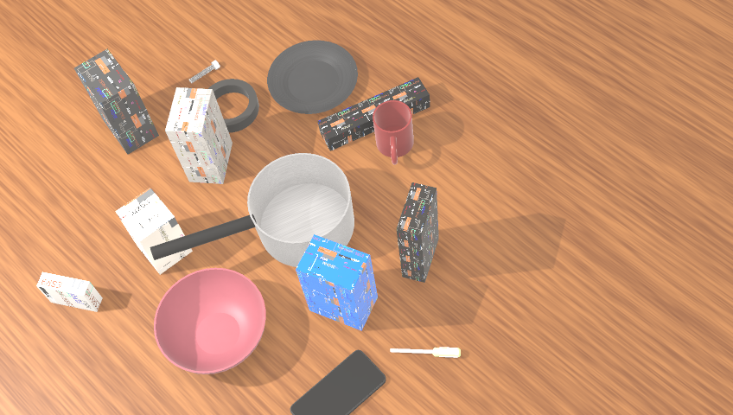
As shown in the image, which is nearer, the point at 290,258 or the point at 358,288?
the point at 358,288

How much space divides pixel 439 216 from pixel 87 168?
2.121ft

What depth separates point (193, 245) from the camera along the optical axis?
156.4cm

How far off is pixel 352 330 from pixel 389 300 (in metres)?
0.079

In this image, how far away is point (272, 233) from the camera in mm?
1679

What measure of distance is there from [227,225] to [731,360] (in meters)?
0.815

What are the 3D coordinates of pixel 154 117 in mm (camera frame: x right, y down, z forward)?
(-395, -168, 1825)

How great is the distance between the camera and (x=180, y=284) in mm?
1587

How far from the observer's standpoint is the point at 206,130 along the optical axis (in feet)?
5.310

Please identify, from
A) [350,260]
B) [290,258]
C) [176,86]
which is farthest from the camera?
[176,86]

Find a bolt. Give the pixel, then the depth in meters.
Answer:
[206,71], 1.853 meters

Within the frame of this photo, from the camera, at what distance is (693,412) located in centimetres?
147.2

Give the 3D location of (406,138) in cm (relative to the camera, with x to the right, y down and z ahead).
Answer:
(7.0, -11.9, 170.0)

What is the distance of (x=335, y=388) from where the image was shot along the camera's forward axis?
1.530 m

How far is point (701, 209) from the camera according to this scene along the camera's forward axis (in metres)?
1.636

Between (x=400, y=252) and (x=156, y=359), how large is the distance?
1.426ft

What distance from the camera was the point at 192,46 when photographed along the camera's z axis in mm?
1900

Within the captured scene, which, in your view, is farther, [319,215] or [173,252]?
[319,215]
